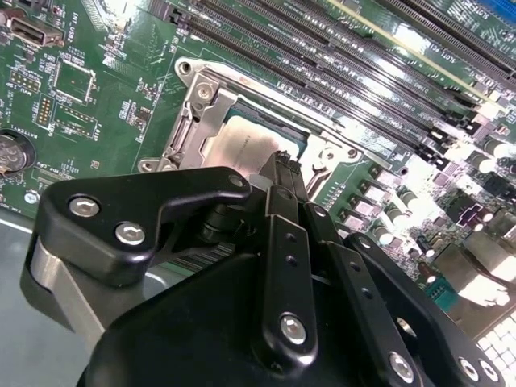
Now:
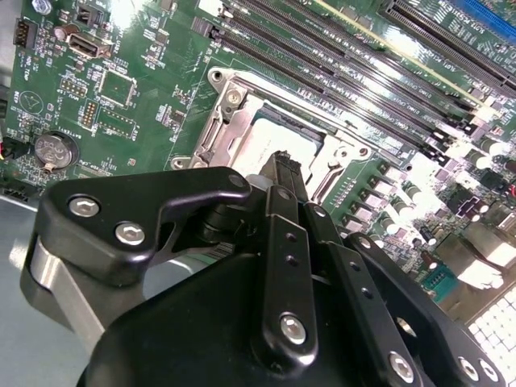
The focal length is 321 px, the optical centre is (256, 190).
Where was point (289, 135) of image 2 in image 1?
[268, 135]
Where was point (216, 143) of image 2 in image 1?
[186, 144]
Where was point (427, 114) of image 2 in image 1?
[424, 112]
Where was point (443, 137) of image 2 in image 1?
[442, 137]
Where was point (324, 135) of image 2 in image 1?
[307, 134]
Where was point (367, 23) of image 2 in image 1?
[354, 7]
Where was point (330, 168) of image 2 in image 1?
[316, 172]
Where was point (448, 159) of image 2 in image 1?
[448, 162]
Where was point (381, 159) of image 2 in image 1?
[373, 161]
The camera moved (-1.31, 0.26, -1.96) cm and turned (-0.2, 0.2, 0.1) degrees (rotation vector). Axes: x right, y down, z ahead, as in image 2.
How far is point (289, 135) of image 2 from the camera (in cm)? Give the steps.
Match in image 1: (268, 135)
Lens distortion: small
With the camera's turn undone = (268, 135) rotated by (0.2, -0.2, -0.1) degrees = (267, 134)
Parallax in x = 267 − 289 = -22 px
Pixels from centre = 267 − 256 = 11 px
Depth = (focal length × move right − pixels from centre × move ahead) / parallax = (321 × (-1.31) − 11 × (-1.96)) / (-22) = (-420.51 − (-21.56)) / (-22) = -398.95 / (-22) = 18.1 cm
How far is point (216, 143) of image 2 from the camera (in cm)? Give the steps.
Match in image 1: (186, 144)
Lens distortion: small
With the camera's turn undone = (186, 144) rotated by (0.2, -0.2, -0.1) degrees = (185, 143)
Parallax in x = 185 − 216 = -31 px
Pixels from centre = 185 − 256 = -71 px
Depth = (focal length × move right − pixels from centre × move ahead) / parallax = (321 × (-1.31) − (-71) × (-1.96)) / (-31) = (-420.51 − 139.16) / (-31) = -559.67 / (-31) = 18.1 cm
